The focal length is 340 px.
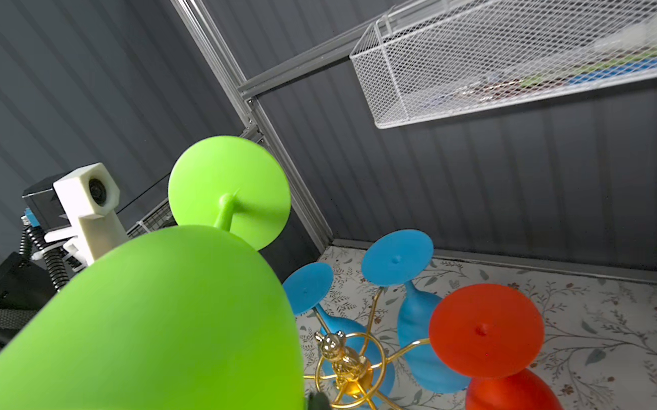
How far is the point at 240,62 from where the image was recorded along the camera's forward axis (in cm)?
80.4

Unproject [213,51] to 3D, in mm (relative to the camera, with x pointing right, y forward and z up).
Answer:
(-272, 786, 335)

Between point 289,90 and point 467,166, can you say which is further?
point 289,90

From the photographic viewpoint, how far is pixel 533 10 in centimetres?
37.0

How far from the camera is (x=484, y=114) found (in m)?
0.557

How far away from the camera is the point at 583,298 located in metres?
0.554

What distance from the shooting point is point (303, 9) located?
621 mm

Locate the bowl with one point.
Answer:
(134, 369)

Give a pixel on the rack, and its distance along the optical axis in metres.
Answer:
(348, 369), 0.281 metres

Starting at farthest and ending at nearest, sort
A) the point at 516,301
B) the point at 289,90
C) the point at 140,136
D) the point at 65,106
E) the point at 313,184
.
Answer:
the point at 313,184, the point at 289,90, the point at 140,136, the point at 65,106, the point at 516,301

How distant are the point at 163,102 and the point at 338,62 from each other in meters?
0.387

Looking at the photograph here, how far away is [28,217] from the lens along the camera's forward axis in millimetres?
244

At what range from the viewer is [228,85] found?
818 mm

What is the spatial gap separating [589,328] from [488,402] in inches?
13.44

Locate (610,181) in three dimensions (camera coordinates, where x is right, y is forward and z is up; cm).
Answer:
(40.2, 51.7, 3.1)

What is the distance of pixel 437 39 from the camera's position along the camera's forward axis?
0.416m

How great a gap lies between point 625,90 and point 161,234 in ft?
1.818

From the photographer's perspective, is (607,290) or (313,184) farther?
(313,184)

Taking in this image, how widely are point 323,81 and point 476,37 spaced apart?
1.133 ft
